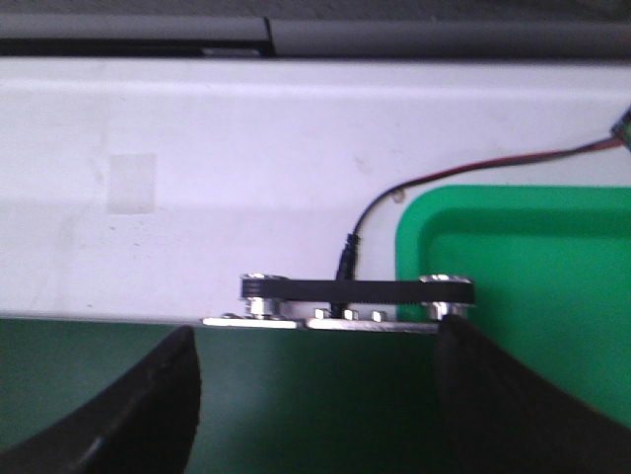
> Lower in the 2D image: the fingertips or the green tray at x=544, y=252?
In the 2D image, the fingertips appear lower than the green tray at x=544, y=252.
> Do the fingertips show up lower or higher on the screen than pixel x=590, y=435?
The fingertips are higher in the camera image.
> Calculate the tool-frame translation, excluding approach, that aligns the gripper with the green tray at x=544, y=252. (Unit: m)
It's 0.135 metres right and 0.047 metres down.
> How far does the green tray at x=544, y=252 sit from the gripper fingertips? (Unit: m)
It's 0.225 metres.
